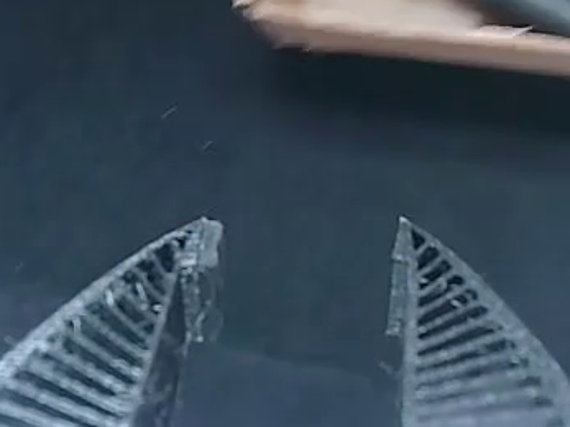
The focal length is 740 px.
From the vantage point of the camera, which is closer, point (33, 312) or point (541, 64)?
point (541, 64)

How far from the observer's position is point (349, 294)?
254mm

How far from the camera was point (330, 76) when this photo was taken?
10.24 inches

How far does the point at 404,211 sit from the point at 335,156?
0.03m

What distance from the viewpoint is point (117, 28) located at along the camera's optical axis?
11.19 inches

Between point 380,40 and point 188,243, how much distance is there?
4.90 inches

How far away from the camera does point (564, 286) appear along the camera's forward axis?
236mm

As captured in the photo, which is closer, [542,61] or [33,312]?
[542,61]

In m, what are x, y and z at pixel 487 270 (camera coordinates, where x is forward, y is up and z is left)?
(0.243, -0.018, -0.064)

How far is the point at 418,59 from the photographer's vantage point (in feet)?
0.83

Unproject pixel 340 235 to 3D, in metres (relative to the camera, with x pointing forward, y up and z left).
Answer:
(0.256, -0.007, -0.019)

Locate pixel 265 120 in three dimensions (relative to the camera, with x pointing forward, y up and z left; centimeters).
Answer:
(26.5, 3.3, 0.7)

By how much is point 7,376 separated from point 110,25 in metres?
0.22

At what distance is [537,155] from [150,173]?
0.445 ft

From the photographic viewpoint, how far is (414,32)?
8.34 inches

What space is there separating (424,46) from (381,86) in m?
0.04

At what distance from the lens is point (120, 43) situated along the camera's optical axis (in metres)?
0.28

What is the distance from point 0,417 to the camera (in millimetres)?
89

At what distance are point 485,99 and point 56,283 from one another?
170 millimetres

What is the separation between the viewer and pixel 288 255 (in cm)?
26.0
